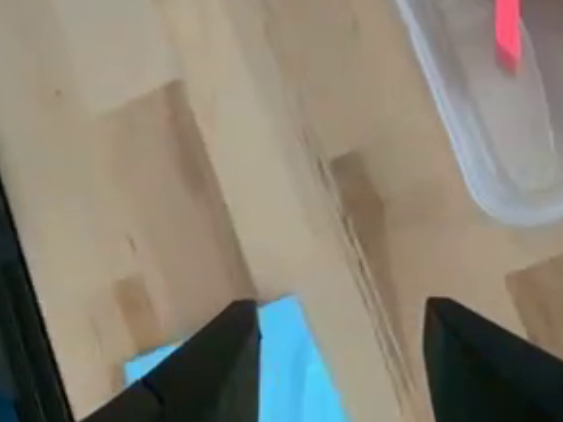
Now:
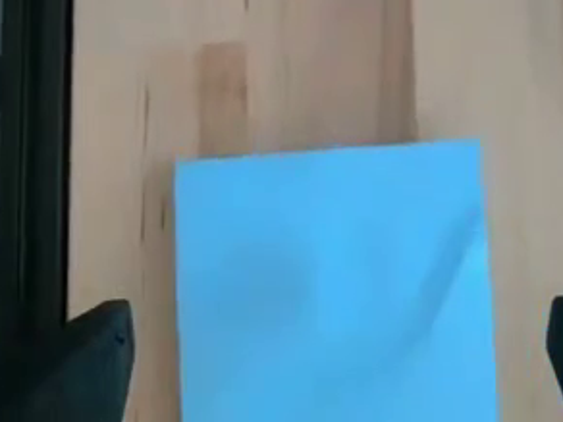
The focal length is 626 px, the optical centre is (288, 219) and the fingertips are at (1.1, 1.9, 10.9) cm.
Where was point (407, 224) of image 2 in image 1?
[269, 357]
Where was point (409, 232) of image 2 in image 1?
[272, 361]
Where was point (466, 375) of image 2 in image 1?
out of view
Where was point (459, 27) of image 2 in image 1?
[262, 222]
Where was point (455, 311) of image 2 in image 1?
[314, 402]
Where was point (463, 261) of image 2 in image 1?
[308, 369]
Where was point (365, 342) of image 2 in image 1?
out of view
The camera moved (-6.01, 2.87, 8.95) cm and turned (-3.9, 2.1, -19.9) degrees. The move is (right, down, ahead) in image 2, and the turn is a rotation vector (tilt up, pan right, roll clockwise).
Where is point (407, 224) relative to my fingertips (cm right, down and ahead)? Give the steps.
In image 1: (269, 357)
Lens distortion: small
Corrected for the turn = (269, 357) rotated by (3.9, -2.1, 19.9) degrees = (209, 296)
Disparity in x = 209 - 407 = -198 px
Pixels from centre = 209 - 288 = -79 px
Depth = (focal length · move right - pixels from centre · move ahead) / disparity = (626 · (-6.01) - (-79) · 8.95) / (-198) = (-3762.26 - (-707.05)) / (-198) = -3055.21 / (-198) = 15.4 cm
Right of the camera = (x - centre x) · depth / focal length = (407 - 288) · 15.4 / 626 = 2.9 cm
Down from the camera = (y - centre y) · depth / focal length = (224 - 219) · 15.4 / 626 = 0.1 cm
From the fingertips = (right, down, depth) - fingertips = (2.9, 0.1, 15.4) - (1.1, 1.9, 10.9) = (1.8, -1.8, 4.5) cm
Between the fingers? no
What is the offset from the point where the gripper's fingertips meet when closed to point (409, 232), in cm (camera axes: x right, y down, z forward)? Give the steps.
In image 1: (272, 361)
Lens distortion: small
Corrected for the turn = (272, 361) rotated by (3.9, -2.1, 19.9) degrees = (210, 300)
Disparity in x = 210 - 409 = -199 px
Pixels from centre = 210 - 288 = -78 px
Depth = (focal length · move right - pixels from centre · move ahead) / disparity = (626 · (-6.01) - (-78) · 8.95) / (-199) = (-3762.26 - (-698.1)) / (-199) = -3064.16 / (-199) = 15.4 cm
Right of the camera = (x - centre x) · depth / focal length = (409 - 288) · 15.4 / 626 = 3.0 cm
Down from the camera = (y - centre y) · depth / focal length = (232 - 219) · 15.4 / 626 = 0.3 cm
From the fingertips = (right, down, depth) - fingertips = (3.0, 0.3, 15.4) - (1.1, 1.9, 10.9) = (1.9, -1.6, 4.5) cm
Between the fingers? no
